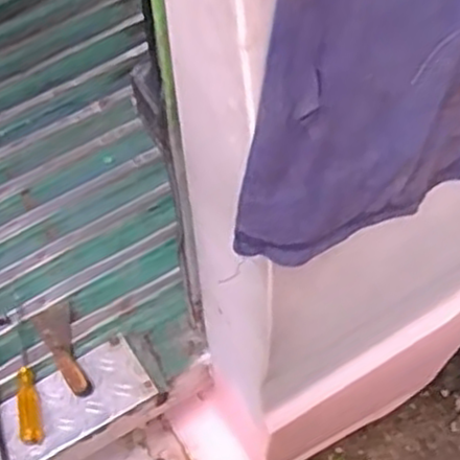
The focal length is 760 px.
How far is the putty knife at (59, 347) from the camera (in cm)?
105.3
